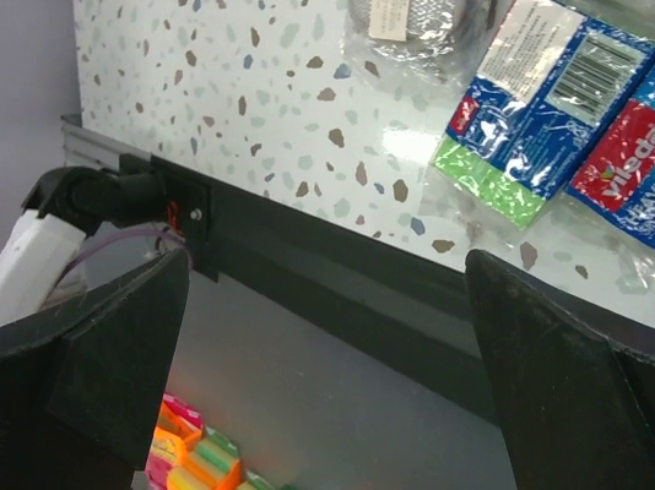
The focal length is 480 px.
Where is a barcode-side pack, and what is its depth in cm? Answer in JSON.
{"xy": [561, 70], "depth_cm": 24.5}
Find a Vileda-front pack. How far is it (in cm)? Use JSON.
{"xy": [645, 178], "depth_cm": 22.9}
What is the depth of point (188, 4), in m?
0.53
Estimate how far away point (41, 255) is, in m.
0.48
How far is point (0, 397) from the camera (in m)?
0.07
